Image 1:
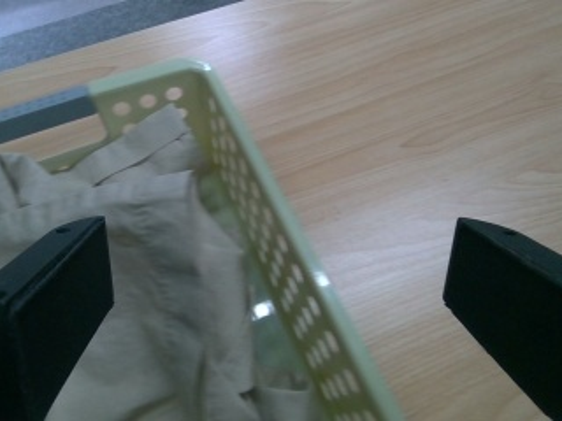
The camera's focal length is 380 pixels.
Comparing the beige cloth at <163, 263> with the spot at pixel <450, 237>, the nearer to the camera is the beige cloth at <163, 263>.
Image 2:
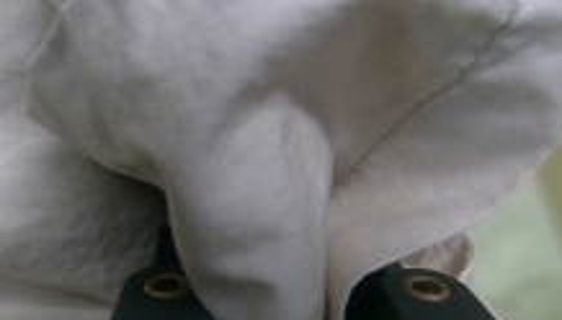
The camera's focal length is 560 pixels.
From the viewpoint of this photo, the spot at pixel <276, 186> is 2.6in away.
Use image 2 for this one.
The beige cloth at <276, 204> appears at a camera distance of 2.7in.
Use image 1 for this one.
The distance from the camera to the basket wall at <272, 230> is 6.9in.
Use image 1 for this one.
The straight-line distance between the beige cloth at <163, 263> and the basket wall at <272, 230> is 2.4in.
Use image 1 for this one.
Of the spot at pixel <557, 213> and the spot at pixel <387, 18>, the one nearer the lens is the spot at pixel <557, 213>.
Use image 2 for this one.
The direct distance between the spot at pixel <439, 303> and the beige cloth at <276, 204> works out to 1.0in.
